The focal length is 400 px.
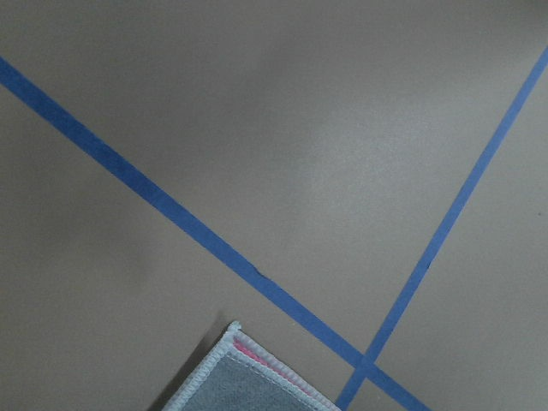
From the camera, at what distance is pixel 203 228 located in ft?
0.75

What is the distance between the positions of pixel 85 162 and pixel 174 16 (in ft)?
0.32

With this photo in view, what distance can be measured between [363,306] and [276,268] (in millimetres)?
68

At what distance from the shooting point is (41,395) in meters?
0.20

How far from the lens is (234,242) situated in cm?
23.4

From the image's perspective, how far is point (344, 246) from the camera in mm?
261

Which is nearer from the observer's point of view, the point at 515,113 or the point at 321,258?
the point at 321,258

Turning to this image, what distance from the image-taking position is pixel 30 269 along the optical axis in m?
0.20

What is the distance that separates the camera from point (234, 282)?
23.3 cm

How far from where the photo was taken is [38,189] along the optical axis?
0.652 ft

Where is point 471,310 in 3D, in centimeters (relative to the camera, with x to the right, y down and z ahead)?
(14.8, 7.7, 29.8)

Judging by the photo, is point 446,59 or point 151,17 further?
point 446,59

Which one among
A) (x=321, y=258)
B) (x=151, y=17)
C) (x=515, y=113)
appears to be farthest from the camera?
(x=515, y=113)

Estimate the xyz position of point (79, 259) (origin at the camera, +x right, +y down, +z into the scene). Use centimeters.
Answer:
(-10.0, 2.7, 20.4)

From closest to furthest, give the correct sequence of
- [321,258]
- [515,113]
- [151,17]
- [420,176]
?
[151,17] < [321,258] < [420,176] < [515,113]

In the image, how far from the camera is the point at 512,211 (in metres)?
0.32

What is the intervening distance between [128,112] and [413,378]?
252mm

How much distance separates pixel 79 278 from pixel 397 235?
200 mm

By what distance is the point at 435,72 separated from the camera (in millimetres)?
295

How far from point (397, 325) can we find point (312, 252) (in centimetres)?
8.3

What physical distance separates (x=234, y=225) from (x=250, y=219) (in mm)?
11

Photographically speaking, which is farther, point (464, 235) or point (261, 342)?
point (464, 235)

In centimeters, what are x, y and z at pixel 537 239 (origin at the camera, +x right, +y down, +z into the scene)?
(21.7, 2.7, 32.7)
